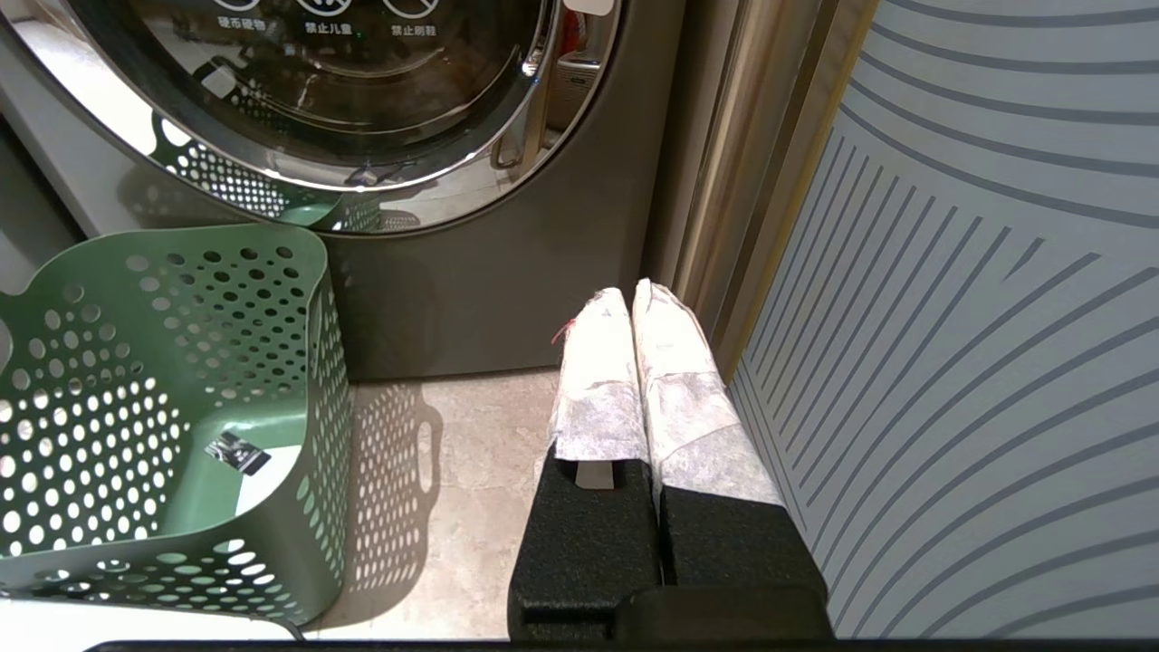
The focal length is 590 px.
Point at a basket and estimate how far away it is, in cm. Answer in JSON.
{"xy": [164, 407], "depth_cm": 74.1}
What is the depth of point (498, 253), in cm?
73.2
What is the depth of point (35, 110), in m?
0.555
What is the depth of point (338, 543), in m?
0.647
